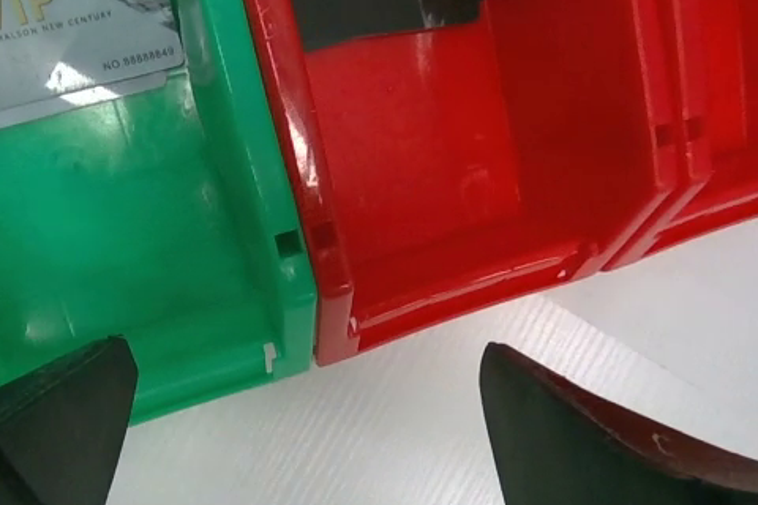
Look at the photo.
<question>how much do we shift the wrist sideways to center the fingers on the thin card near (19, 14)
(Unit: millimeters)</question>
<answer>Left: 93 mm</answer>
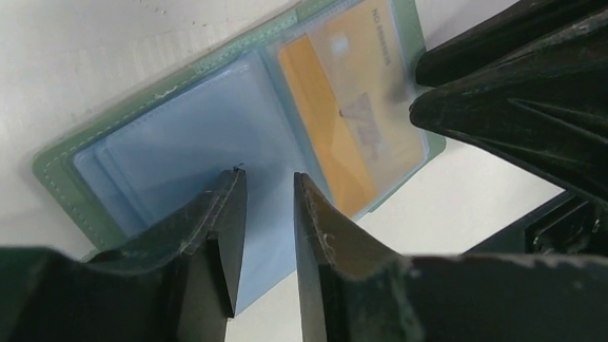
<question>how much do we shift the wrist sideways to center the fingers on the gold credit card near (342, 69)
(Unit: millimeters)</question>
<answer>Right: 29 mm</answer>
